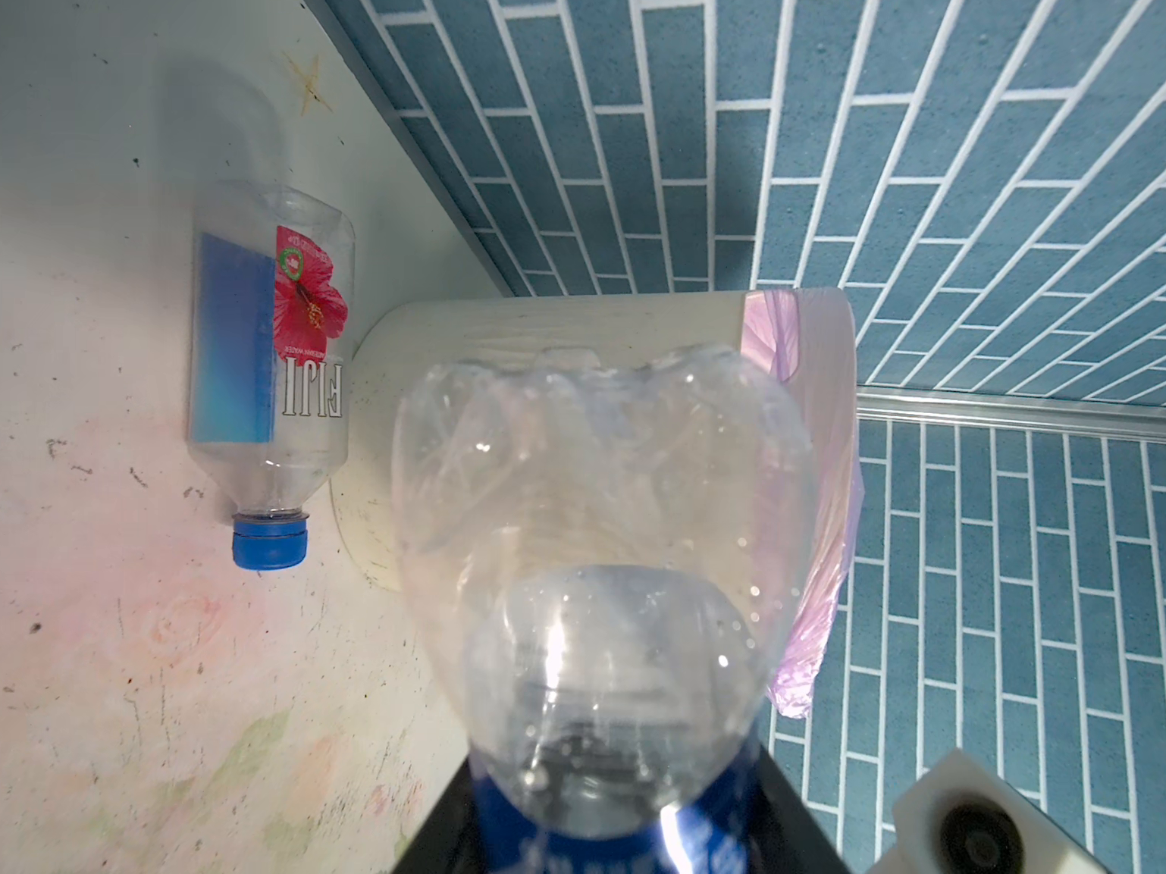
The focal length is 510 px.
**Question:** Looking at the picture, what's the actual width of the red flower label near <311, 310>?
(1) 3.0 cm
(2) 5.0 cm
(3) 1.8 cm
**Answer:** 1

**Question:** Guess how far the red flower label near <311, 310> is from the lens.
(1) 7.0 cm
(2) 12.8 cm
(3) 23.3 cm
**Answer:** 3

